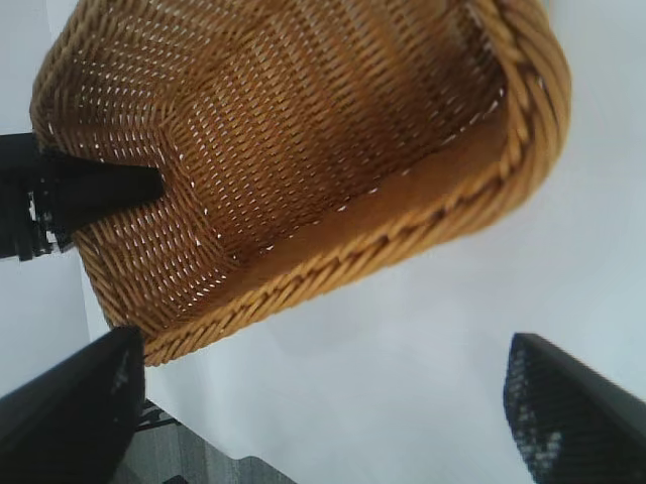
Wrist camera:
More than 21 centimetres between the camera and the point at <251, 389>? Return a boolean.
true

Which is the more distant of the point at <385, 333> and the point at <92, 385>? Tell me briefly.
The point at <385, 333> lies farther out.

which is deeper the point at <206, 434> or the point at <527, 270>
Tell me briefly.
That's the point at <206, 434>.

